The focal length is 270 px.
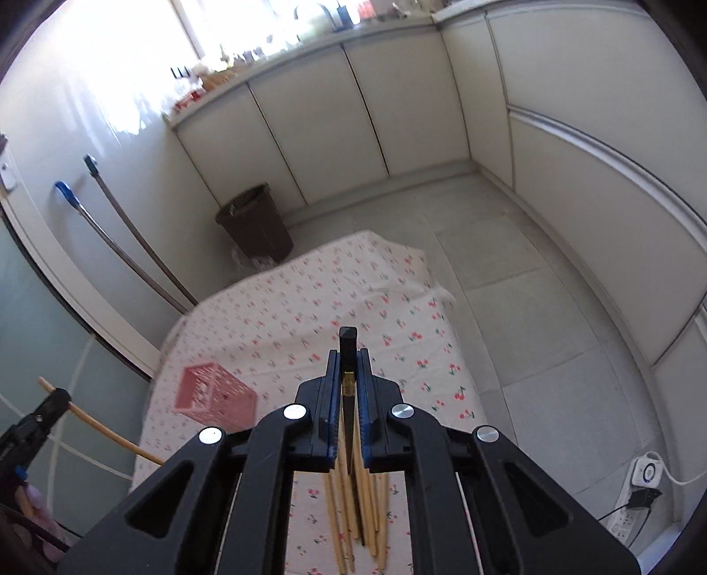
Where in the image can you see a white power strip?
(623, 521)

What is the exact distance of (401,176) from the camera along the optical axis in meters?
1.16

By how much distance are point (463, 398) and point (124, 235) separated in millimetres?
951

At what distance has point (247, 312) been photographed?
530 mm

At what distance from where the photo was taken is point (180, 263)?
867 mm

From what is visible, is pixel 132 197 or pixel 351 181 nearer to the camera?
pixel 132 197

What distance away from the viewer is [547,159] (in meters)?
0.52

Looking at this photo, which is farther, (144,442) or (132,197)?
(132,197)

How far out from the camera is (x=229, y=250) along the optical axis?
3.934ft

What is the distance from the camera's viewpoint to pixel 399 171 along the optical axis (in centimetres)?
114.3

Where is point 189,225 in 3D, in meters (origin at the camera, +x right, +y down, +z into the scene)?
(-0.655, -0.275, 0.958)

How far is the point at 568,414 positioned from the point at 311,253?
2.211 feet

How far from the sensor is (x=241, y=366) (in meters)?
0.44

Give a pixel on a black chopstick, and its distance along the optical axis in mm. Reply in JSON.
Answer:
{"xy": [347, 353], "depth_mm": 120}

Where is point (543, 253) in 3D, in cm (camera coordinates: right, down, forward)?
(61.1, -12.3, 69.3)

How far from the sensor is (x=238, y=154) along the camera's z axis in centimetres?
102.5

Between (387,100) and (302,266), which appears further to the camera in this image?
(387,100)

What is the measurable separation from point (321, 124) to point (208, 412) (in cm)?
108.5

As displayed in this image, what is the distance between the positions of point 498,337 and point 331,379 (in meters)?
0.62
